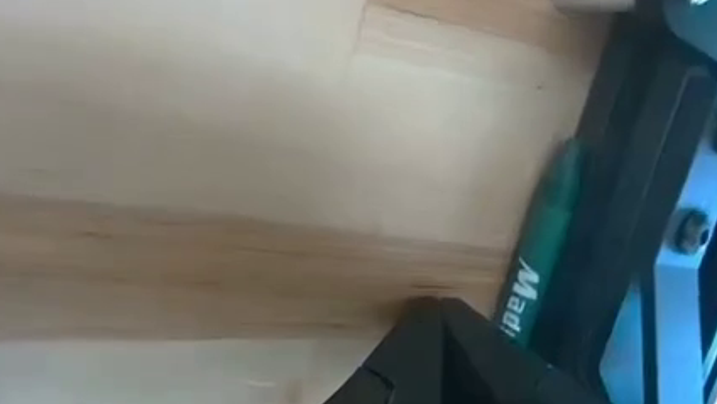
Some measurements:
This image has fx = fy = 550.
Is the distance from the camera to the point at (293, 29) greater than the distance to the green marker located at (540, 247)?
no
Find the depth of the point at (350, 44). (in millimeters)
85
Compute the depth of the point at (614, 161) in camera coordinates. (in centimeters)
10.8
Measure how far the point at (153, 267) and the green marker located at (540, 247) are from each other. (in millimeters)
75
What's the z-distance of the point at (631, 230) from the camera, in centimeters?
10.4
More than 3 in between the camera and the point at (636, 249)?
yes
